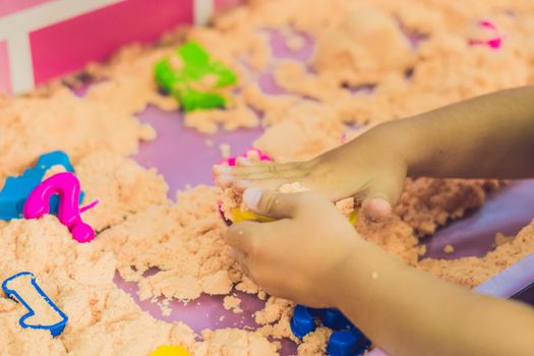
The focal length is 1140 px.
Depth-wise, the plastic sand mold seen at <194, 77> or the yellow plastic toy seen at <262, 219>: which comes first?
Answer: The yellow plastic toy
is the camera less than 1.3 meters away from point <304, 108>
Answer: Yep
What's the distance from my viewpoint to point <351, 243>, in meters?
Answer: 0.623 meters
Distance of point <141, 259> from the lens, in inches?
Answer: 27.7 inches
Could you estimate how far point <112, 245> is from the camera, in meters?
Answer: 0.710 meters
